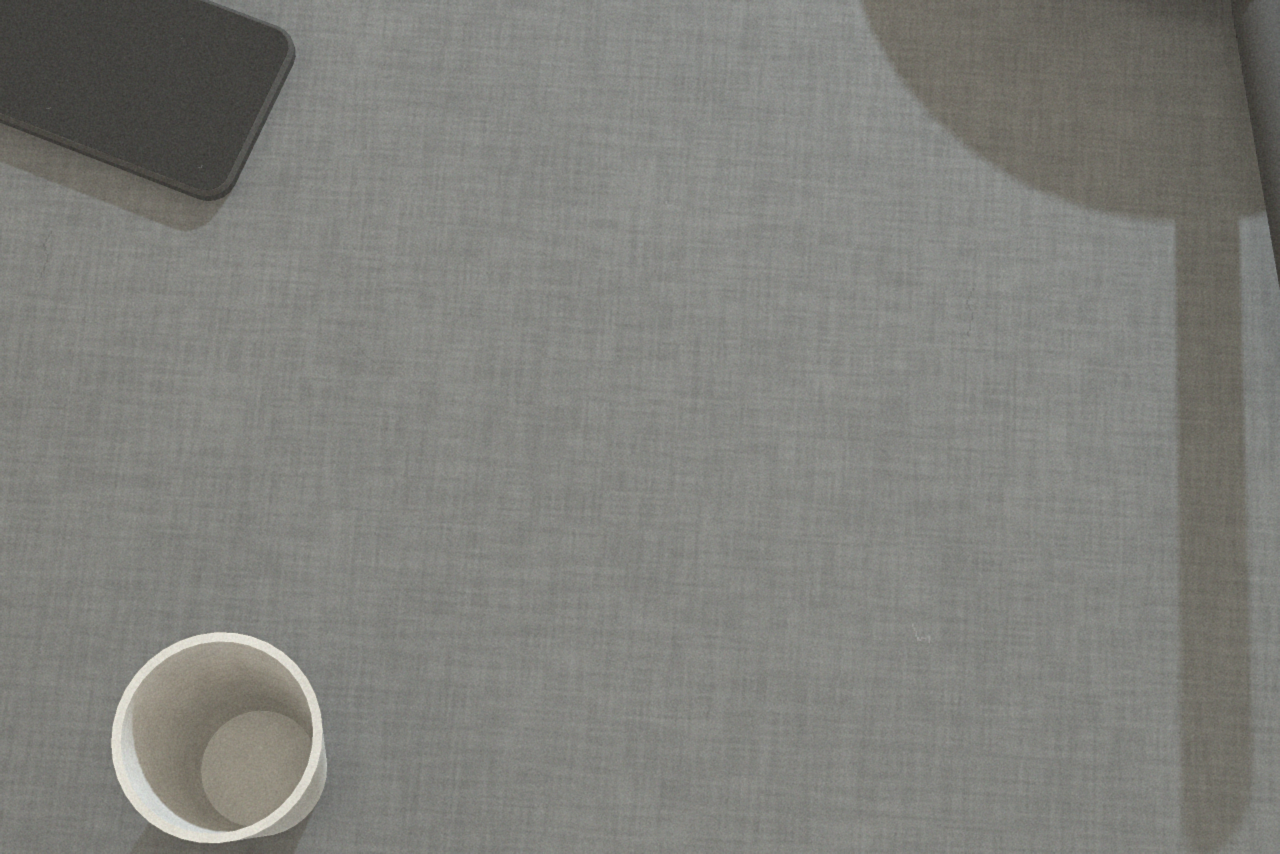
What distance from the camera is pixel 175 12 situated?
886 millimetres

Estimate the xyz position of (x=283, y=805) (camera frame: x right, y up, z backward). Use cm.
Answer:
(-11.4, -12.1, -72.3)

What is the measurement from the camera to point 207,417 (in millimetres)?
850

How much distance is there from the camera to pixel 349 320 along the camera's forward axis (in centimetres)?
86.1

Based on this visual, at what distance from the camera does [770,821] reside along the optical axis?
0.810 meters

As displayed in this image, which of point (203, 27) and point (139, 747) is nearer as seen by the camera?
point (139, 747)

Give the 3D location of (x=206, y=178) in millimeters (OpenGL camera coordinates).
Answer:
(-167, 96, -867)

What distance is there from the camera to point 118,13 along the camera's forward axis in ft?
2.906

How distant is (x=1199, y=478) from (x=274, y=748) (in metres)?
0.356

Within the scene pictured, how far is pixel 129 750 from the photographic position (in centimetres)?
73.6

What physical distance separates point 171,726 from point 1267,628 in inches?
15.61

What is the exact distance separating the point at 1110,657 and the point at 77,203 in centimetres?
42.9

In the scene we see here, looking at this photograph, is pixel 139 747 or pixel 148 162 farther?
pixel 148 162

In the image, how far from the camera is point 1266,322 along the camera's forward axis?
2.825 feet

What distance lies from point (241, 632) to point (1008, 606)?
28.2cm

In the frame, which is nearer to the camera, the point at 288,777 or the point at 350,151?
the point at 288,777

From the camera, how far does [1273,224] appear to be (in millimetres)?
814

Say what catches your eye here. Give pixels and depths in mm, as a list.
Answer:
- cup (220, 740): 814 mm
